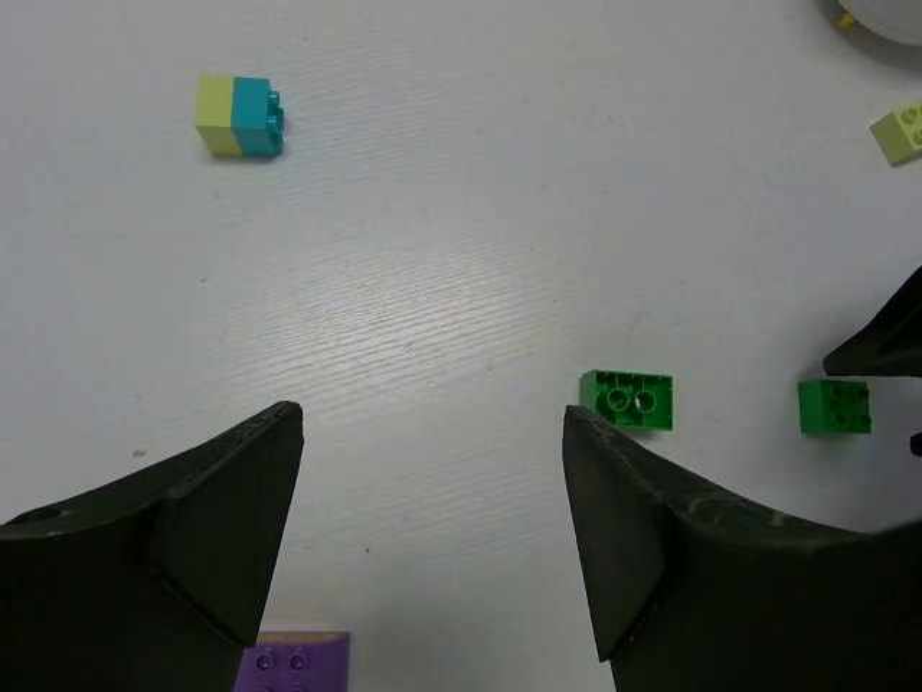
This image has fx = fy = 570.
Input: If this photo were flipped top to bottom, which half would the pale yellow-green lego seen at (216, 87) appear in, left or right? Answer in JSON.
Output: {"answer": "left"}
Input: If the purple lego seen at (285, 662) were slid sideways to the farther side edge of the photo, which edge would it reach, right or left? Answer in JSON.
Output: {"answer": "right"}
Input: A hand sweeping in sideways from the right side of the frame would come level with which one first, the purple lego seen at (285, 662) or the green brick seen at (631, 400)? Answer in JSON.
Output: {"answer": "the green brick"}
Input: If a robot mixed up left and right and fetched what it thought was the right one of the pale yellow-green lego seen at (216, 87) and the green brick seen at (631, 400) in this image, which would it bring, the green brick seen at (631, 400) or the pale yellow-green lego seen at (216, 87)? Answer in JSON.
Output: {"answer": "the pale yellow-green lego"}
